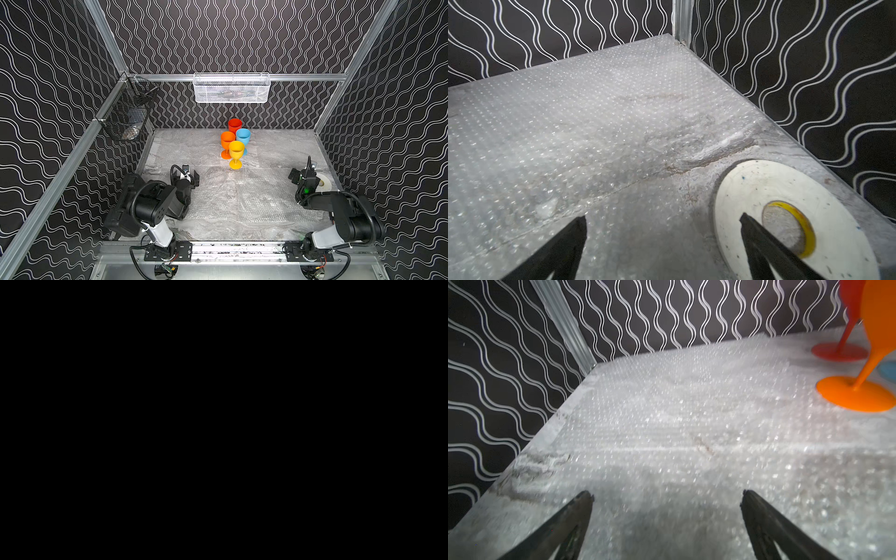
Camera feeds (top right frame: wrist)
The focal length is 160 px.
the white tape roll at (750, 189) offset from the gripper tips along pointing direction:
6 centimetres
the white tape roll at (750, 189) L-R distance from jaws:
right 9 centimetres
